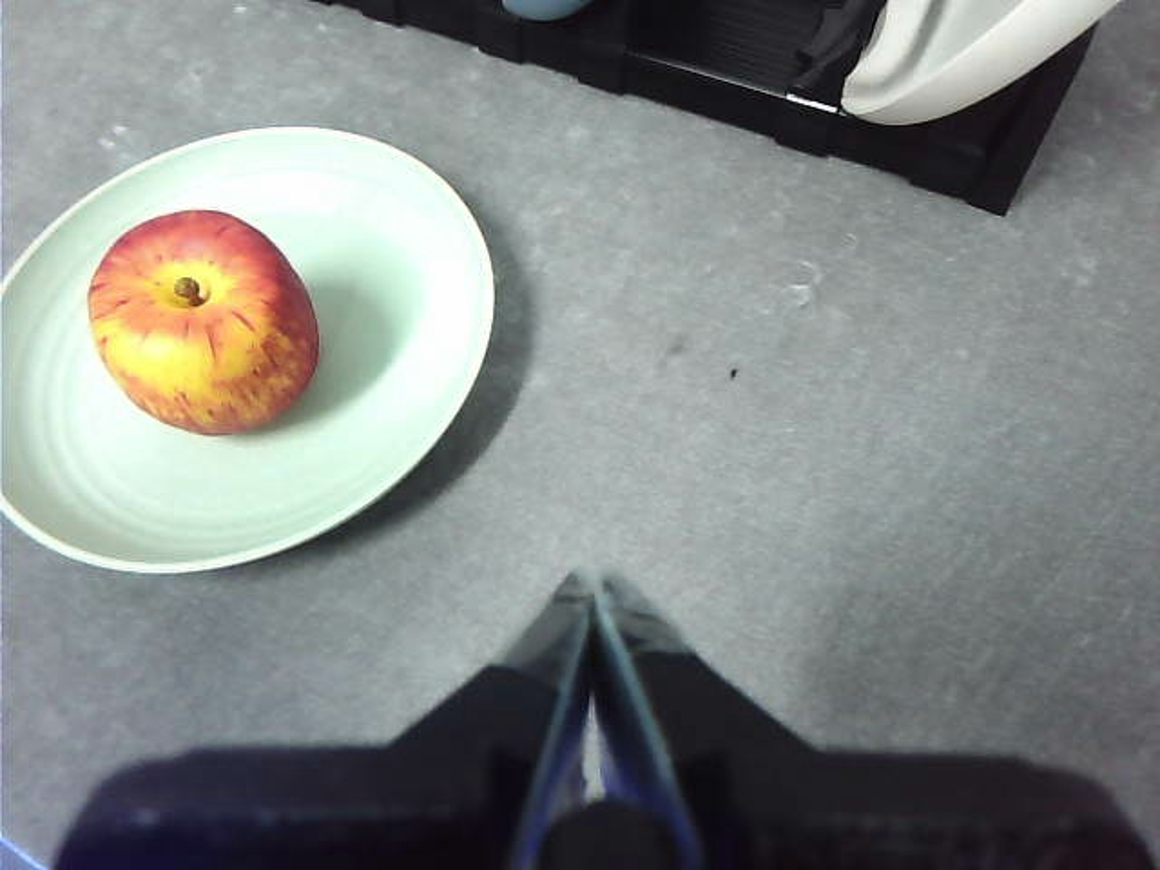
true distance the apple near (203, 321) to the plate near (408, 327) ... 86 millimetres
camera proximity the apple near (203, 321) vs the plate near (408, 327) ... The apple
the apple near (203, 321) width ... 64 millimetres
